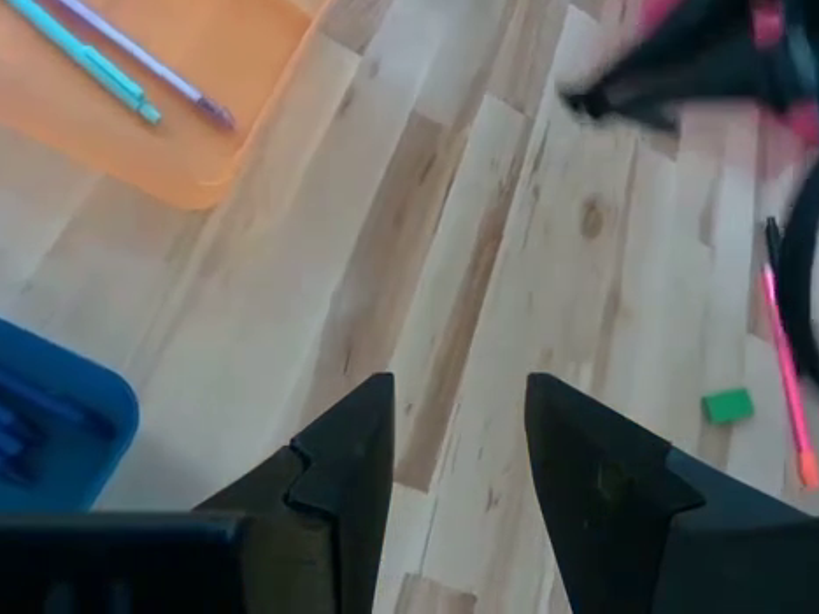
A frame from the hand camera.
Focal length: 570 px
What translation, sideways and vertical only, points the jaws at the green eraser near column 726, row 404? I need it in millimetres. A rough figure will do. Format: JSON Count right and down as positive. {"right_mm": 213, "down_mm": 153}
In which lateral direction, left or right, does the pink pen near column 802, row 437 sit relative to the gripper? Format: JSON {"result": "right"}
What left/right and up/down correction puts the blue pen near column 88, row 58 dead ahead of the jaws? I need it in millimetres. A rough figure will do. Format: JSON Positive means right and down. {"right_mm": -186, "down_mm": -76}
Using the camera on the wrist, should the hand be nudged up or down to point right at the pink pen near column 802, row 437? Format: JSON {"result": "down"}
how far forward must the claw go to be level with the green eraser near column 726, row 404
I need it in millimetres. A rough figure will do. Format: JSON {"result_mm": 264}
